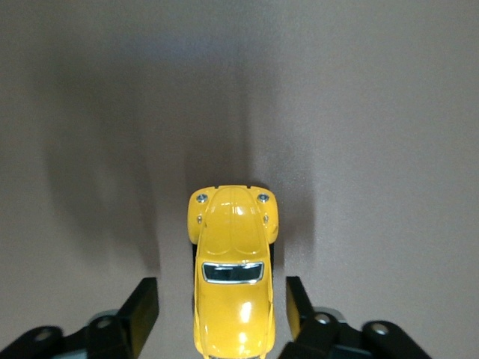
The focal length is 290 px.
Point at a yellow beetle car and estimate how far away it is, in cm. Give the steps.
Pixel: (232, 218)
Opposite edges: (194, 272), (272, 272)
Span in the image = 272 − 194 = 78 px
True span ≈ 3.4 cm
Depth = focal length × true span / span in the image = 290 × 3.4 / 78 = 12.6 cm
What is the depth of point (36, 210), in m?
0.163
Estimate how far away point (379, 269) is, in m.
0.174
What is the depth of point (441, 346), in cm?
18.4
